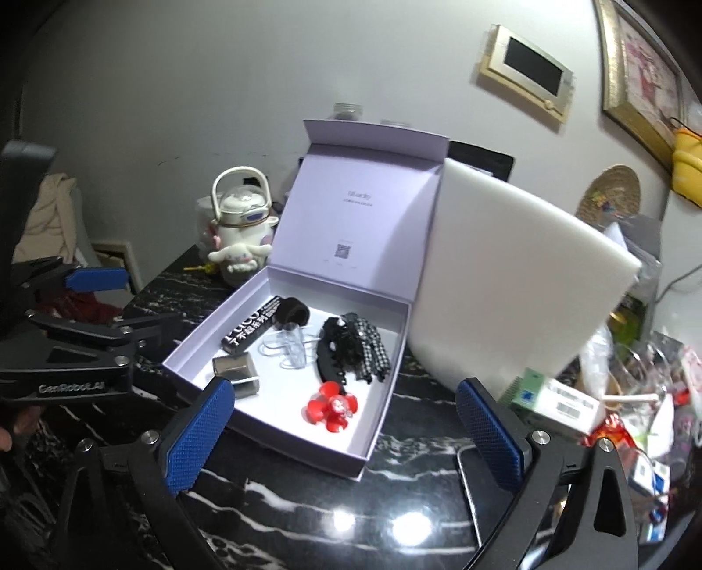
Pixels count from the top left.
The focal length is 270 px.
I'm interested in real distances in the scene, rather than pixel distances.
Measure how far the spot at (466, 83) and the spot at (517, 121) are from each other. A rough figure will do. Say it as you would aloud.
one hundred forty-two millimetres
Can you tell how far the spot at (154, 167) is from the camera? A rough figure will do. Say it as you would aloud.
five hundred seventy-six millimetres
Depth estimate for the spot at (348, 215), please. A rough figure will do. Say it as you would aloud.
three hundred seventy-seven millimetres
